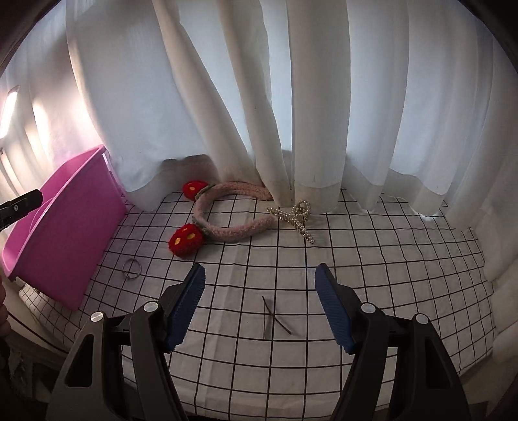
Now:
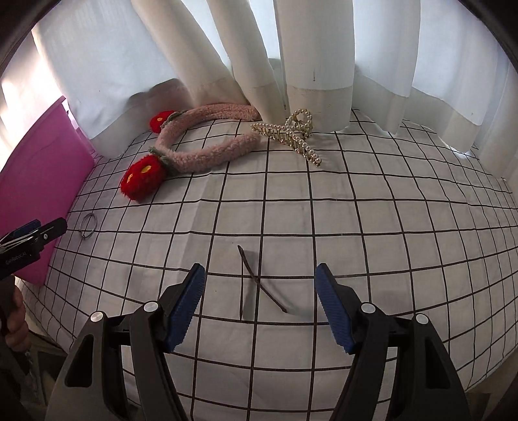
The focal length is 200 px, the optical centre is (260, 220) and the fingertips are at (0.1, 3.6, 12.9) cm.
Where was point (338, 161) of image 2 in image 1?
[326, 238]
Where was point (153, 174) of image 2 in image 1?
[197, 241]
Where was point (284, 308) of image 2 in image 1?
[289, 332]
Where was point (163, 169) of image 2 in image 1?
[203, 237]
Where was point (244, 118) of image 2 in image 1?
[260, 197]
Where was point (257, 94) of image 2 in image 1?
[272, 186]
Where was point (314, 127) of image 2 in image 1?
[311, 212]
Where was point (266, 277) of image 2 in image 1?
[278, 314]
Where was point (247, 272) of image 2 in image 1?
[267, 311]
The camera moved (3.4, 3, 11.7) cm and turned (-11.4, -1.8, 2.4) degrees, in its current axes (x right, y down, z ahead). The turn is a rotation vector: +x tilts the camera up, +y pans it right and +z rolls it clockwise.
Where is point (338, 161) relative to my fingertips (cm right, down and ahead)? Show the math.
Same point in image 1: (326, 238)
Lens distortion: too large to triangulate
Depth by eye: about 22.0 cm
Right of the camera: about 9.4 cm
Down from the camera: about -7.1 cm
From the fingertips = (right, down, depth) - fingertips = (9.4, -7.1, 22.0) - (0.1, 3.6, 12.9) = (9.3, -10.7, 9.1) cm
If I closed now, would that point be between the fingertips? no
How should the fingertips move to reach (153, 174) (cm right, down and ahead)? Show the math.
Same point in image 1: (197, 241)
Lens distortion: too large to triangulate
Depth by eye: about 21.4 cm
Right of the camera: about -13.0 cm
Down from the camera: about -5.6 cm
From the fingertips = (right, down, depth) - fingertips = (-13.0, -5.6, 21.4) - (0.1, 3.6, 12.9) = (-13.1, -9.2, 8.5) cm
If I closed now, would that point be between the fingertips? no
